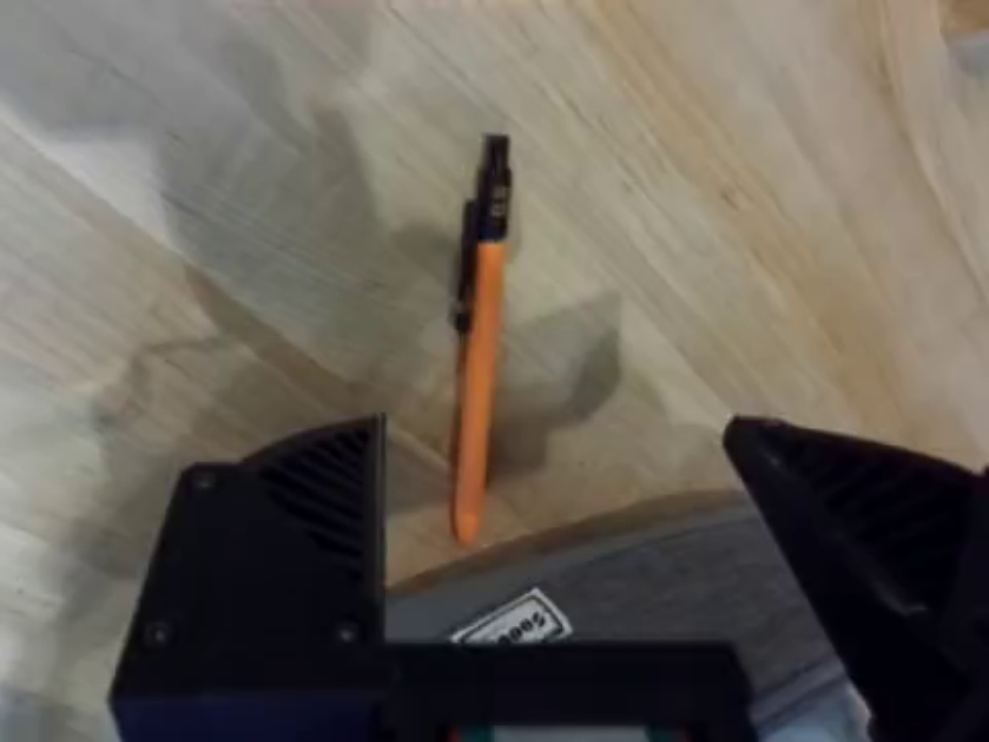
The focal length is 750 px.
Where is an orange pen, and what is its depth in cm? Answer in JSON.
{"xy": [489, 207], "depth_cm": 23.9}
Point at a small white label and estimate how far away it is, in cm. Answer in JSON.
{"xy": [526, 621], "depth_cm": 25.9}
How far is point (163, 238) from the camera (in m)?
0.211
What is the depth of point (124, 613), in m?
0.240
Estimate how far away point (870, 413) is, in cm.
36.5
